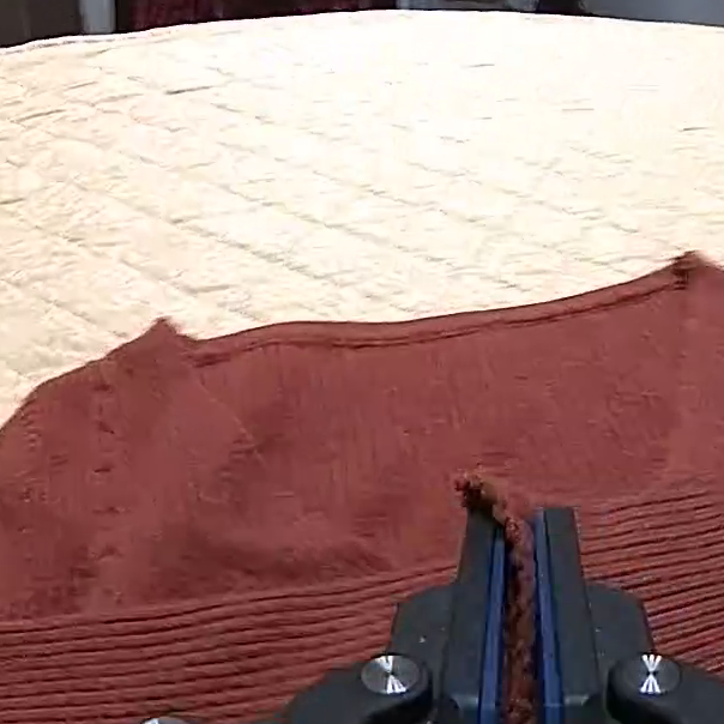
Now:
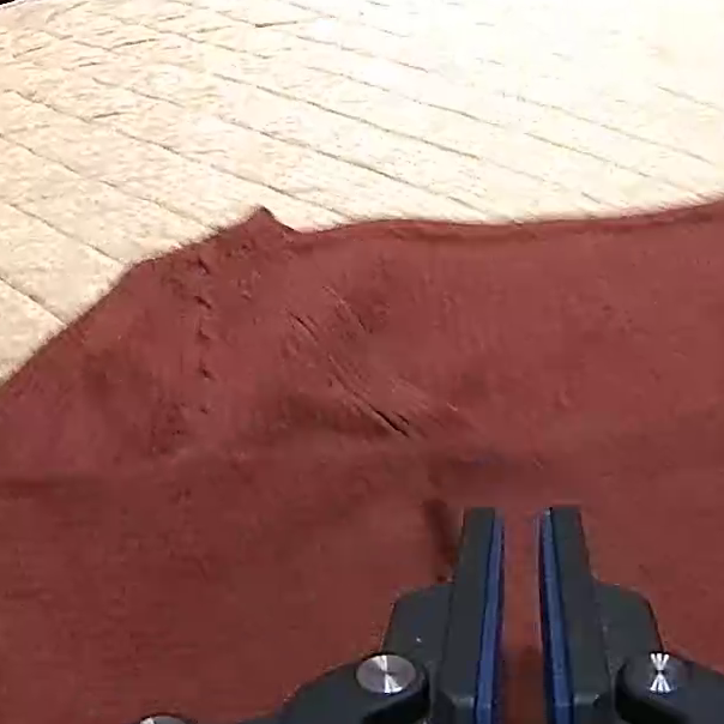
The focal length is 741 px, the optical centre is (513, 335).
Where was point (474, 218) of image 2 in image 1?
[382, 314]
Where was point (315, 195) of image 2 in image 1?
[220, 294]
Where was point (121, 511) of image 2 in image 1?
[37, 664]
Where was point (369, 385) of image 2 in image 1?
[276, 520]
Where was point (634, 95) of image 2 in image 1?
[554, 158]
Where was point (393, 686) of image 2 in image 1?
on the gripper
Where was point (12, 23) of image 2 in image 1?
out of view
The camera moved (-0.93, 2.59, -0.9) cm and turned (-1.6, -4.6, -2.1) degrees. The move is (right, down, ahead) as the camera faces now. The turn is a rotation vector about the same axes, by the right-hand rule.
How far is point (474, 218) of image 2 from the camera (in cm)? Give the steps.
Match in image 1: (382, 314)
Lens distortion: small
Corrected for the turn = (382, 314) rotated by (1.6, 4.6, 2.1) degrees = (444, 290)
Disparity in y = 290 − 218 = 72 px
Pixels from centre = 290 − 335 = -45 px
Depth = (focal length × move down − pixels from centre × move ahead) ÷ disparity = (741 × 2.59 − (-45) × (-0.9)) ÷ 72 = (1919.19 − 40.5) ÷ 72 = 1878.69 ÷ 72 = 26.1 cm
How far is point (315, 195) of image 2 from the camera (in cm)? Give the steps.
Match in image 1: (220, 294)
Lens distortion: too large to triangulate
Estimated depth ≈ 26.2 cm
